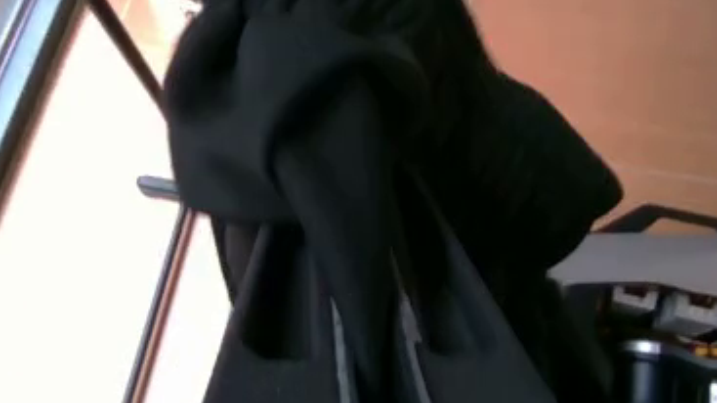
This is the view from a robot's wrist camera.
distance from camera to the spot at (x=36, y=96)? I'd say 1.45 m.
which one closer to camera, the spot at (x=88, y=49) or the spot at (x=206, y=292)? Going with the spot at (x=206, y=292).
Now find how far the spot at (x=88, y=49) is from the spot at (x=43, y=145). That's roughly 0.27 m.
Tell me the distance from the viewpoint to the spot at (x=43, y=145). I'd say 1.42 m.
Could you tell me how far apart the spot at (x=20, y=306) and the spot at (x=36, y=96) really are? roughly 0.50 m
